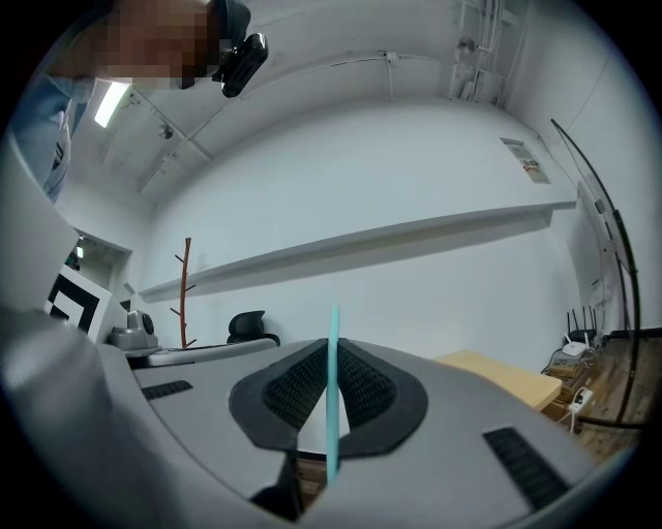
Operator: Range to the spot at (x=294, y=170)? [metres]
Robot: around 1.076 m
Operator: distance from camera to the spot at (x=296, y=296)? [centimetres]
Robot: around 96.7 cm
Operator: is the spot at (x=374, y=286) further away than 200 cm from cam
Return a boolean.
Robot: false
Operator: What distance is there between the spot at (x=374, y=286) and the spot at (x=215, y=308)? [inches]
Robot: around 49.0 in
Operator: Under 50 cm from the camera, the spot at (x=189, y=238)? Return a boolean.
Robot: false
